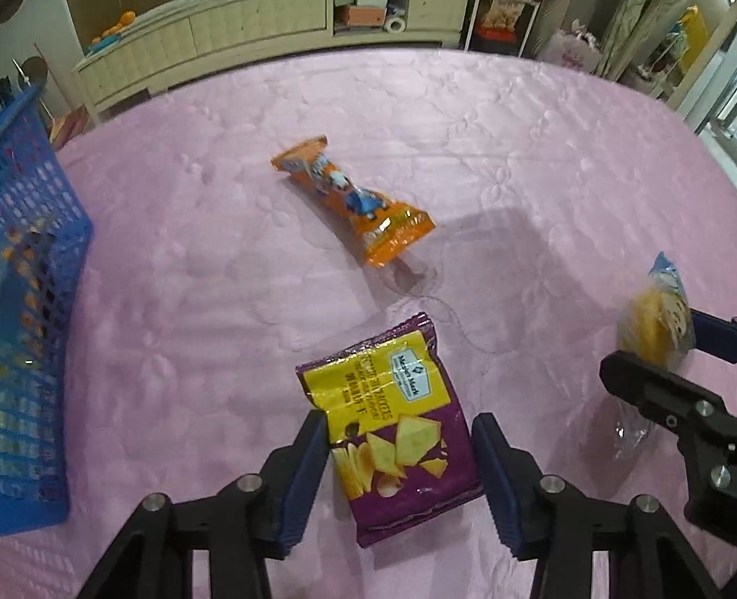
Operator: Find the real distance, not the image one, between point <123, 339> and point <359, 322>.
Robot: Roughly 13.7 cm.
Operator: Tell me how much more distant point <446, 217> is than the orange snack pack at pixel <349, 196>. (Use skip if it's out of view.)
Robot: Roughly 3.0 cm.
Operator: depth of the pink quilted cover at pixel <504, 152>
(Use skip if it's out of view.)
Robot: Roughly 22.6 cm.
